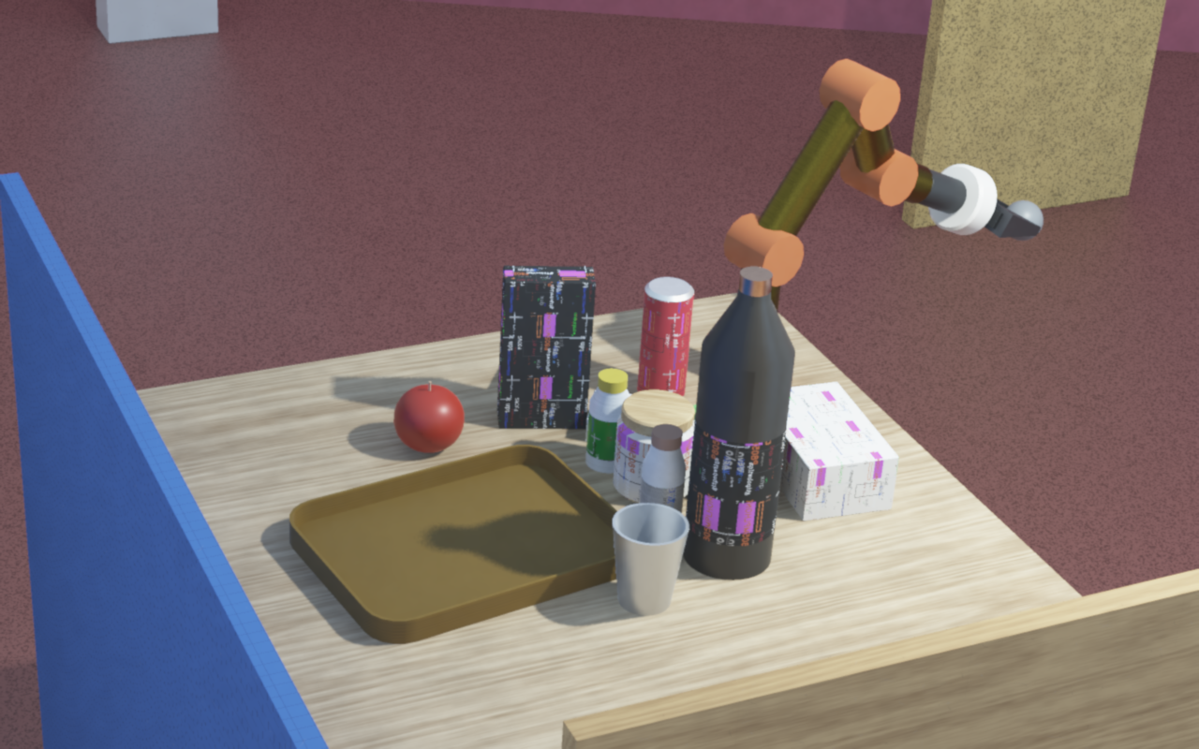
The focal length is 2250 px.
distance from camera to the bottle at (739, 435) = 2.1 m
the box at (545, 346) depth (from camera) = 2.4 m
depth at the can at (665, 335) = 2.4 m
